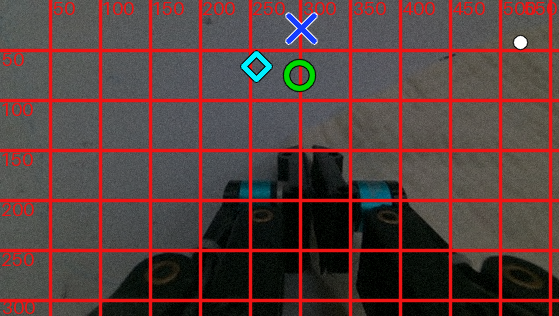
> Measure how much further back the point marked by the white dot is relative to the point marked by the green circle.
The point marked by the white dot is farther by 3.2 cm.
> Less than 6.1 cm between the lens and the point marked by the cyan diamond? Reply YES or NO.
NO
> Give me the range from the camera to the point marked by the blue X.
About 16.2 cm.
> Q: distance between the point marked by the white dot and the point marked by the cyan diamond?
Somewhere around 16.6 cm.
